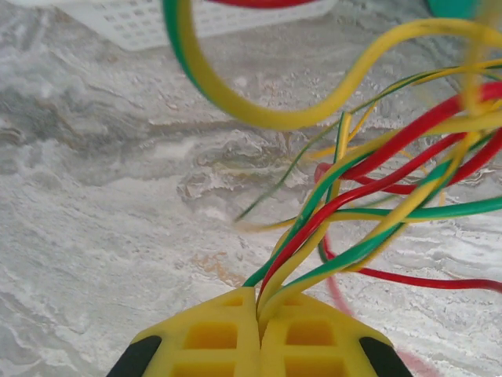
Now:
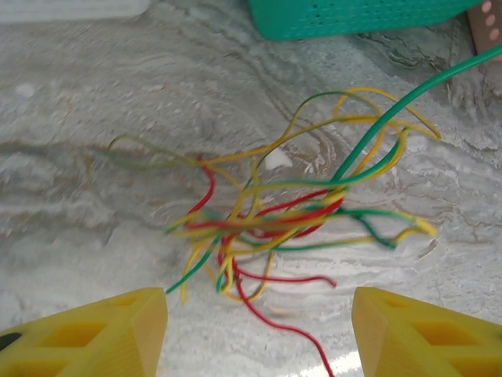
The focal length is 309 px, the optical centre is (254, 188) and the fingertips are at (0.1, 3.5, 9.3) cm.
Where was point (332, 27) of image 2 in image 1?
out of view
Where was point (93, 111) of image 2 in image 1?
[290, 95]
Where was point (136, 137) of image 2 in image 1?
[324, 115]
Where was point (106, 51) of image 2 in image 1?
[298, 46]
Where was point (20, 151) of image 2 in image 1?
[238, 128]
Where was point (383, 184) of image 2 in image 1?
out of view
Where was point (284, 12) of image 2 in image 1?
out of view
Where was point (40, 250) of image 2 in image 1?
[253, 203]
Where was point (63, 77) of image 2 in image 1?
[267, 70]
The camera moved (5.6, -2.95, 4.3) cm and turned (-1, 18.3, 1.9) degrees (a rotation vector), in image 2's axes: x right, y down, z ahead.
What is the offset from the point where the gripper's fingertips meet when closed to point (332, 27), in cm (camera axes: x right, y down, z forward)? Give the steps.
Match in image 1: out of view, so can't triangulate
Depth by eye ~ 24.5 cm
Right of the camera = (x - centre x) * depth / focal length = (332 - 254) * 24.5 / 309 = 6.2 cm
Down from the camera = (y - centre y) * depth / focal length = (27 - 188) * 24.5 / 309 = -12.8 cm
From the fingertips = (right, down, depth) - fingertips = (6.2, -12.8, 24.5) - (0.1, 3.5, 9.3) = (6.1, -16.3, 15.2) cm
Between the fingers? no
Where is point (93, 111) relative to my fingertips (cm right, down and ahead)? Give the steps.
Match in image 1: (290, 95)
Lens distortion: small
With the camera's turn undone = (290, 95) rotated by (1, -18.3, -1.9) degrees = (187, 88)
Parallax in x = 187 - 93 = 94 px
Pixels from centre = 187 - 254 = -67 px
Depth = (focal length * move right - pixels from centre * move ahead) / parallax = (309 * 5.6 - (-67) * 4.3) / 94 = (1730.4 - (-288.1)) / 94 = 2018.5 / 94 = 21.5 cm
Right of the camera = (x - centre x) * depth / focal length = (93 - 254) * 21.5 / 309 = -11.2 cm
Down from the camera = (y - centre y) * depth / focal length = (111 - 188) * 21.5 / 309 = -5.4 cm
From the fingertips = (right, down, depth) - fingertips = (-11.2, -5.4, 21.5) - (0.1, 3.5, 9.3) = (-11.3, -8.9, 12.2) cm
Between the fingers? no
